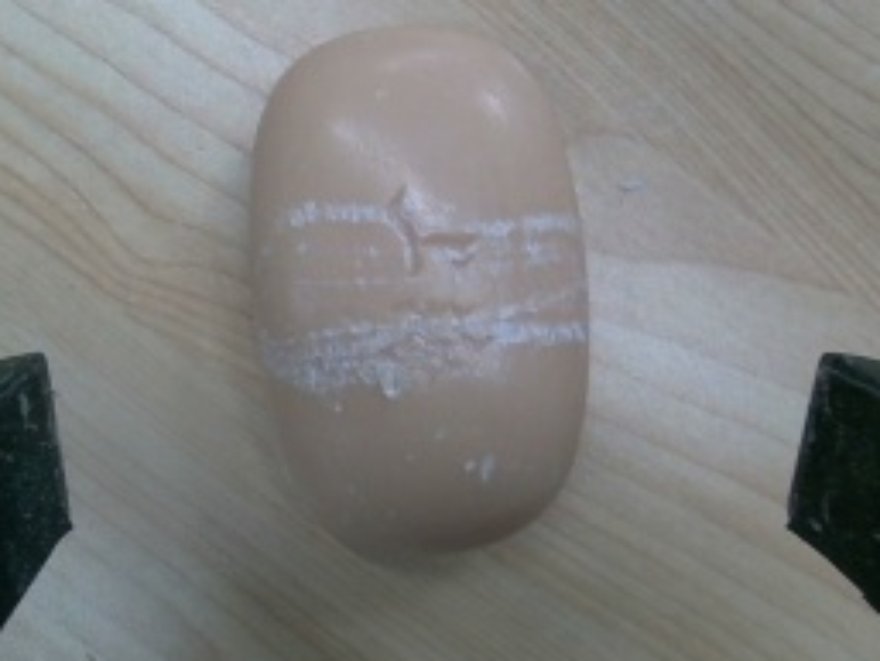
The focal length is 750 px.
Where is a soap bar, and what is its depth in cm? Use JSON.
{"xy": [419, 279], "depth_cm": 11.8}
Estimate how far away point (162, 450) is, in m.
0.144
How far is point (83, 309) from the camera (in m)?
0.142
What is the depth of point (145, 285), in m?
0.143
